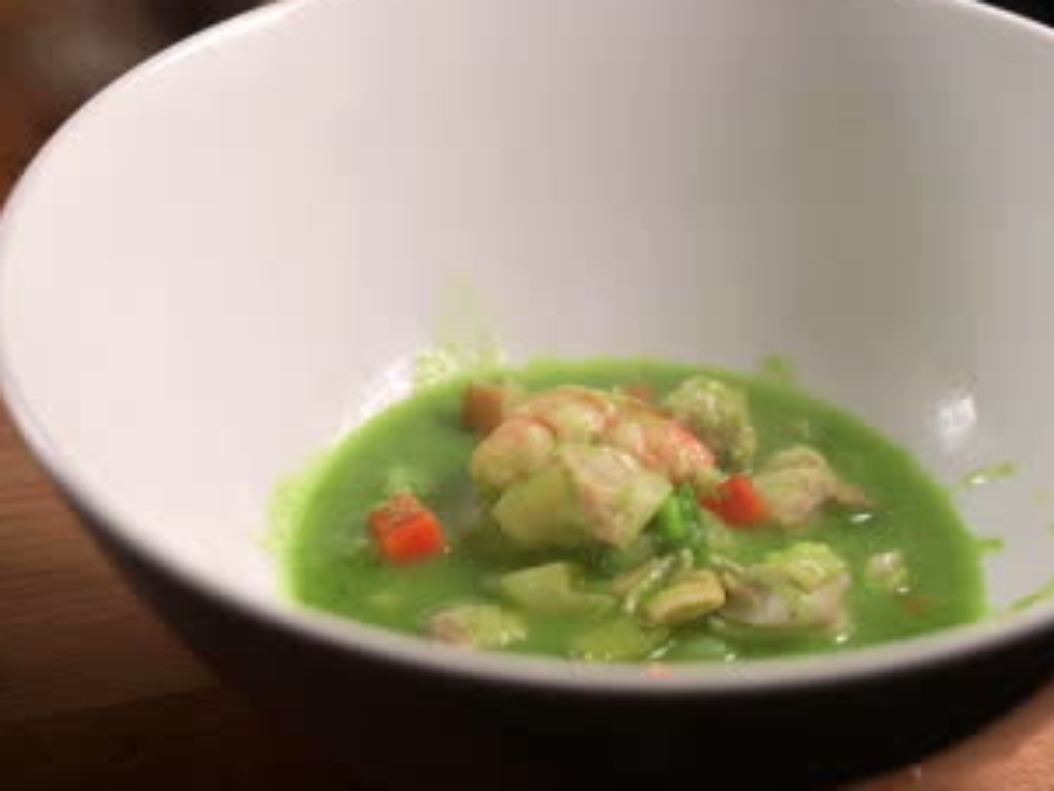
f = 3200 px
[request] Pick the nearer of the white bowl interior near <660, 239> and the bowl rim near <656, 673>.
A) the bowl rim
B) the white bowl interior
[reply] A) the bowl rim
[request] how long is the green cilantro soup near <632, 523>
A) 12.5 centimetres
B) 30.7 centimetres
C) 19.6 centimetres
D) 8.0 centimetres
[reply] A) 12.5 centimetres
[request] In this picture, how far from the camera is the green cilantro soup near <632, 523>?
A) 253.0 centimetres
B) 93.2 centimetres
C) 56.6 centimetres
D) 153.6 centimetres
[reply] C) 56.6 centimetres
